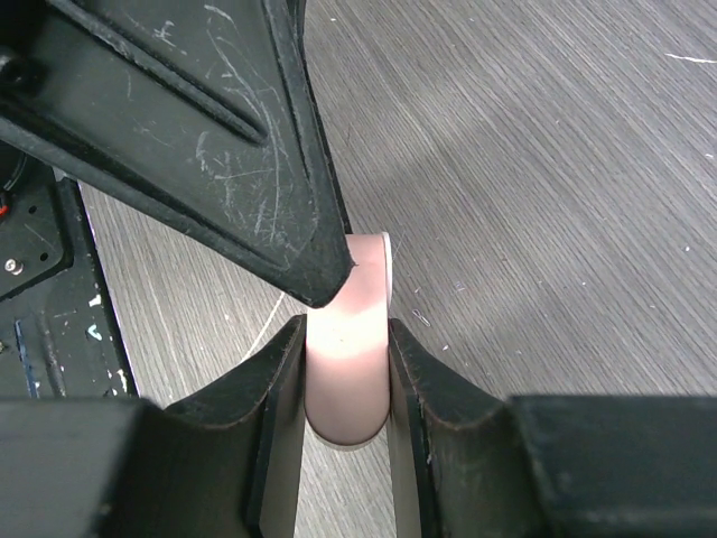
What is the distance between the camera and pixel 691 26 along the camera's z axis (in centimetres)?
25.0

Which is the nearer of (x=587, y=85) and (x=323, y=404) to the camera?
(x=323, y=404)

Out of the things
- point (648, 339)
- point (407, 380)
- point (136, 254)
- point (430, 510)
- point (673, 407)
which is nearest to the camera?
point (673, 407)

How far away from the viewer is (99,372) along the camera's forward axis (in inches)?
10.58

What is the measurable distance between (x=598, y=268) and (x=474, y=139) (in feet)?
0.329

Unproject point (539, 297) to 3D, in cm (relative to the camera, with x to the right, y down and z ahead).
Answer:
(9.7, 1.2, 22.8)

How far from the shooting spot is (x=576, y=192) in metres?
0.238

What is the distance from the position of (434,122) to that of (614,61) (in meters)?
0.109

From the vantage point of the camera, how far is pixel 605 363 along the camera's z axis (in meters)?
0.213

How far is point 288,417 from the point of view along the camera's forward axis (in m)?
0.091

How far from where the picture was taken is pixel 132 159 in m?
0.083

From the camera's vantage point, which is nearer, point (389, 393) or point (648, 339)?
point (389, 393)

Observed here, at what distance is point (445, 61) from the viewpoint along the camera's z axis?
10.94 inches

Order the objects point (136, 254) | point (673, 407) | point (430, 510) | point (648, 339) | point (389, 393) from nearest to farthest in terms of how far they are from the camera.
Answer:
point (673, 407) → point (430, 510) → point (389, 393) → point (648, 339) → point (136, 254)

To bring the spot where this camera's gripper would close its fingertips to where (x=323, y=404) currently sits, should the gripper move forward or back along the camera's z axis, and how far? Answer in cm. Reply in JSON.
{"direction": "back", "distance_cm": 4.3}

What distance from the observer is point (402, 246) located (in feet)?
0.823

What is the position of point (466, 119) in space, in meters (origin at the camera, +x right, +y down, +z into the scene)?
(0.069, -0.093, 0.264)

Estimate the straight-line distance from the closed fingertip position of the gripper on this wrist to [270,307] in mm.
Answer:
117

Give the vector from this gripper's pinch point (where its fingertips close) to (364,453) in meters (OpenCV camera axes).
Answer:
(0.008, 0.074, 0.075)

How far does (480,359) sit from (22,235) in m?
0.310

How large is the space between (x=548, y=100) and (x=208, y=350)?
9.75 inches

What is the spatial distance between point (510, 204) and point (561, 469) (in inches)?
9.10

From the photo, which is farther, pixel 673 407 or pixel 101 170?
pixel 101 170

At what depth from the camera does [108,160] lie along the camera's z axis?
0.081m

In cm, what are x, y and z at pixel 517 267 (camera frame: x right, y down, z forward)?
(8.8, -0.4, 23.4)

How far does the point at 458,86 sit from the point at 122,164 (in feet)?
0.780

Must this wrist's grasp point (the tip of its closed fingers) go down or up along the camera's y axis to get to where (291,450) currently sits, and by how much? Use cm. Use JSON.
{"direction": "down", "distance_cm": 2.1}
